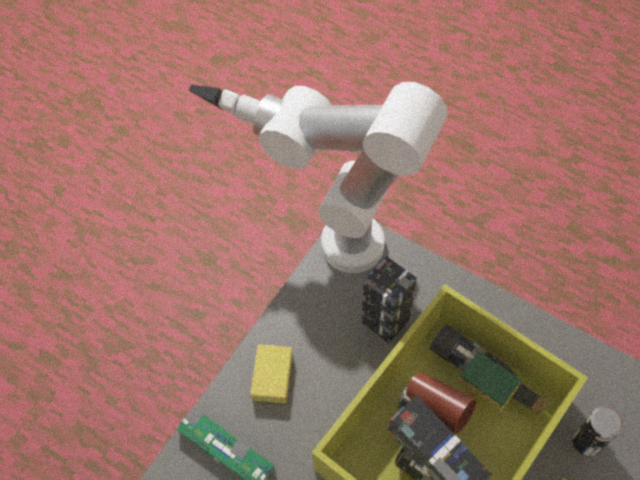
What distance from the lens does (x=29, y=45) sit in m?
2.80

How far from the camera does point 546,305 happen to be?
224.8 cm

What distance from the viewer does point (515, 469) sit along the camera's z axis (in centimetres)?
142.2

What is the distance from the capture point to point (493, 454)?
1436mm

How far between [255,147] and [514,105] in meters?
0.87

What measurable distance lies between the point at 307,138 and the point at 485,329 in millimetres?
494

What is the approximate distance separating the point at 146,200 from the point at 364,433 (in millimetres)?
1274

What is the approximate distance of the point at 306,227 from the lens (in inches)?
94.42

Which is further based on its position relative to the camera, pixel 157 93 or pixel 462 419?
pixel 157 93

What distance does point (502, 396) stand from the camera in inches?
54.88

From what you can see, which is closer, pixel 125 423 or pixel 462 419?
pixel 462 419

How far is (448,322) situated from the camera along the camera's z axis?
1.57m

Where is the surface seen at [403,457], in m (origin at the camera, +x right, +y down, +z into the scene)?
(0.145, 0.378, 1.371)

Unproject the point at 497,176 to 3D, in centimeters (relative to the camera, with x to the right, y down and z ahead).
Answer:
(55.6, -19.9, 247.2)

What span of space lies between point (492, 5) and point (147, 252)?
1516 millimetres

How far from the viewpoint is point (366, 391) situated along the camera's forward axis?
138.1cm

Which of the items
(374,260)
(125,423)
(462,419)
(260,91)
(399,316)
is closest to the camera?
(462,419)

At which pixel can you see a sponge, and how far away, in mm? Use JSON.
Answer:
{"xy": [271, 374], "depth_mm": 1484}
